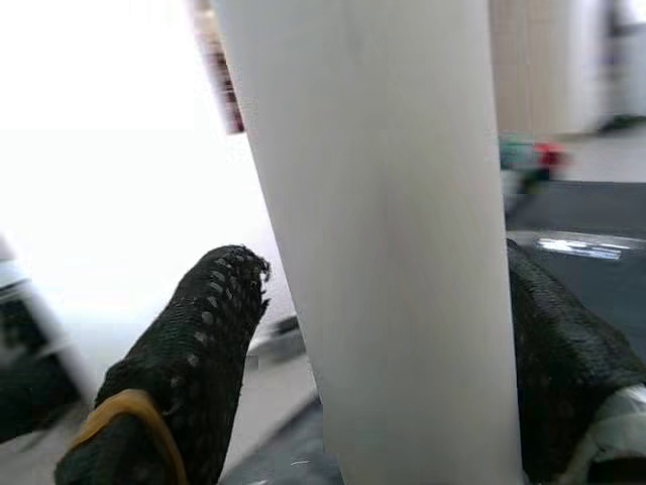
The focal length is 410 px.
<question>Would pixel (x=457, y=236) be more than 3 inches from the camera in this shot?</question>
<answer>No.</answer>
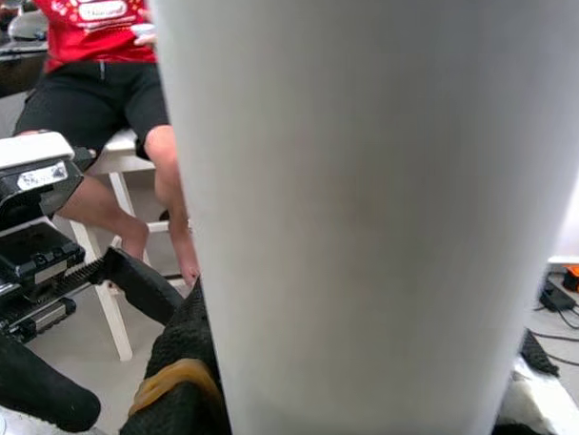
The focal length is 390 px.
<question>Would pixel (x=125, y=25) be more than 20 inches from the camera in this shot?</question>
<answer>Yes.</answer>
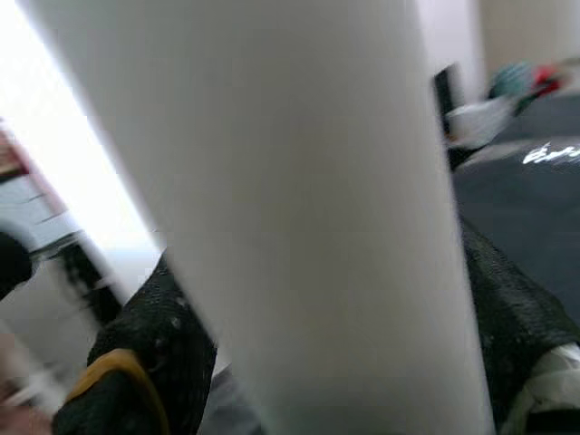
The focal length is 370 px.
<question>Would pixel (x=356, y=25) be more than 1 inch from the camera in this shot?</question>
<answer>Yes.</answer>
